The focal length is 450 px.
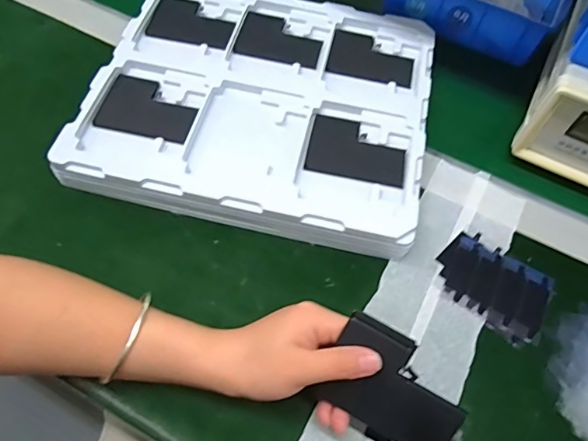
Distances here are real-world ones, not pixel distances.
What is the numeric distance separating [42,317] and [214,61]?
291 mm

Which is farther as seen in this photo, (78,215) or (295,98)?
(295,98)

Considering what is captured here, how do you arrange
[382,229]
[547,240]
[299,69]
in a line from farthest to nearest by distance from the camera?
[299,69], [547,240], [382,229]

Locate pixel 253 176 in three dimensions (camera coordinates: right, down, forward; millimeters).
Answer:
(-36, -38, 395)

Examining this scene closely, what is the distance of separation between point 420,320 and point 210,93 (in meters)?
0.282

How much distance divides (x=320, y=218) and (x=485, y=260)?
155 mm

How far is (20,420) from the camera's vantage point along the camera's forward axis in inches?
20.81

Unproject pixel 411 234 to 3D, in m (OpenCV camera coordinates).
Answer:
(0.096, 0.011, 0.377)

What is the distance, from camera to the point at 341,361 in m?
0.284

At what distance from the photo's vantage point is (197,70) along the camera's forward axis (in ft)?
1.483

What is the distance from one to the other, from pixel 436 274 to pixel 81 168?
32.0 cm

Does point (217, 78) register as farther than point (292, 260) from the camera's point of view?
Yes

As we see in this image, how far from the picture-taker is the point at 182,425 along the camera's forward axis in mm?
319

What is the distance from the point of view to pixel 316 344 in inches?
11.57

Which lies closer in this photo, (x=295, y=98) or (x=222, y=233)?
(x=222, y=233)

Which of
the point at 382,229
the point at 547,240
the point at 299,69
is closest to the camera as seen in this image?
the point at 382,229

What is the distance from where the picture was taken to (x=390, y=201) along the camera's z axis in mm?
392

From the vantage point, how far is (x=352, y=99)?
1.459ft

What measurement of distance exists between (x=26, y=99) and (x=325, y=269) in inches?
14.46

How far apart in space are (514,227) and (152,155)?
33.6 centimetres

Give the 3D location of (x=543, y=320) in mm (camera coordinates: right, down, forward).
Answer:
(206, 83, 380)

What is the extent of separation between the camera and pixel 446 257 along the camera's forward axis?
0.405m

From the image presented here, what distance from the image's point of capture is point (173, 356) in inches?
11.68
